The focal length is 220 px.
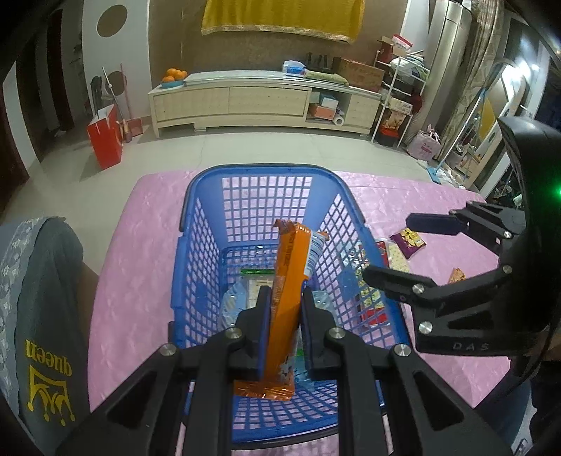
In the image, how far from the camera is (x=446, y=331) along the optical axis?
0.238 feet

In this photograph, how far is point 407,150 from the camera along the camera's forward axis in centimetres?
157.2

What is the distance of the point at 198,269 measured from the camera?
0.650ft

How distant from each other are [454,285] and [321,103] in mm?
1580

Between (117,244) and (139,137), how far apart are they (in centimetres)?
151.6

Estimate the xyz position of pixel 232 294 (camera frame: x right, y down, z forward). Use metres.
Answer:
(-0.052, 0.060, 0.207)

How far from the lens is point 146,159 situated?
1.100 metres

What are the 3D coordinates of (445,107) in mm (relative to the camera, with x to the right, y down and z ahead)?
(1425, -1121, 1242)

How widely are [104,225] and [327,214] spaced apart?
1064mm

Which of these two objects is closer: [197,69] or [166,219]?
[166,219]

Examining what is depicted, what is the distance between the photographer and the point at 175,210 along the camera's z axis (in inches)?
13.46

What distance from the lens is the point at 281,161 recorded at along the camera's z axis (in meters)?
1.199

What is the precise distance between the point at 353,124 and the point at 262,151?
2.616ft

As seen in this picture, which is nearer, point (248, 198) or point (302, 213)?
point (248, 198)

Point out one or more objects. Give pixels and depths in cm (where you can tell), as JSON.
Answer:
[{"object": "TV cabinet", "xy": [245, 102], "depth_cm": 121.8}, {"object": "grey cover", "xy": [38, 280]}, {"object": "blue mesh basket", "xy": [196, 218]}, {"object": "long orange snack pack", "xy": [288, 280], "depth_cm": 10.3}]

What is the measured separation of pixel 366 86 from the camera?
49.42 inches

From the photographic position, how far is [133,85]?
3.555 feet

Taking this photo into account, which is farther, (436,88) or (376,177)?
(436,88)
